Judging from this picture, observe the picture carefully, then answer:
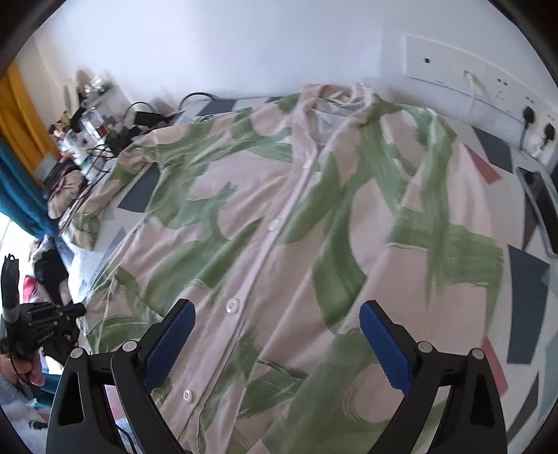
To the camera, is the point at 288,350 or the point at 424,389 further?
the point at 288,350

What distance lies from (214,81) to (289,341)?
615mm

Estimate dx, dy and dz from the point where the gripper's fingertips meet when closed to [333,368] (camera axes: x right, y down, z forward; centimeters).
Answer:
(4.2, 6.1, 0.9)

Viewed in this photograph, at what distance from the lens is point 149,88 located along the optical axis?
0.497m

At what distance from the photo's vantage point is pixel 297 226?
21.5 centimetres

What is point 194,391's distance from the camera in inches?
5.98

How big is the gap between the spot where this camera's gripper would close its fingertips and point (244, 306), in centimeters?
6.9

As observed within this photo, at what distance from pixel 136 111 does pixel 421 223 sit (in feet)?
2.560

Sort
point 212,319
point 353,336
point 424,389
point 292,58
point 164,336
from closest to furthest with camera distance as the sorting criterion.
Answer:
point 424,389 → point 164,336 → point 353,336 → point 212,319 → point 292,58

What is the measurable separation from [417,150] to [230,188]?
0.864ft

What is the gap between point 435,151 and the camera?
21.0cm

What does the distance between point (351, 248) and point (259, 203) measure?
0.115 meters

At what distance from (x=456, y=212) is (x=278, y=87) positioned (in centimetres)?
46.1

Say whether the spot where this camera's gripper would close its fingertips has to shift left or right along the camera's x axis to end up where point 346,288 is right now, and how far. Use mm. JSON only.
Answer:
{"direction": "right", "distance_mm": 58}

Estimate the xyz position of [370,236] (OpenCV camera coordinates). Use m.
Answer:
(0.088, -0.003, 0.188)

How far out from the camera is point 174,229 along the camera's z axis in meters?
0.263

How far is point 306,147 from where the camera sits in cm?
27.7

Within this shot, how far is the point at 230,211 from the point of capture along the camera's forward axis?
0.250 meters

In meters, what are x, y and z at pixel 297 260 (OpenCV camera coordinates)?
(0.020, 0.019, 0.197)

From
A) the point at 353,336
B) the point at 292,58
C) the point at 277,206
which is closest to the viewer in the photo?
the point at 353,336

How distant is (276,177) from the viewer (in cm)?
26.0

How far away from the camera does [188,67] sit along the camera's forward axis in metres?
0.414

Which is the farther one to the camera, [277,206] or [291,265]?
[277,206]

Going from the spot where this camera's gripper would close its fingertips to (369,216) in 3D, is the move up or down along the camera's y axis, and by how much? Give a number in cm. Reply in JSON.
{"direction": "up", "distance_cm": 5.9}

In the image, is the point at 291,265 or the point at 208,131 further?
the point at 208,131

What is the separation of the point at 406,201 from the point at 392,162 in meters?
0.068

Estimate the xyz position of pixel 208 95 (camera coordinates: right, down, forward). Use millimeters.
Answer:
(-194, -411, 490)
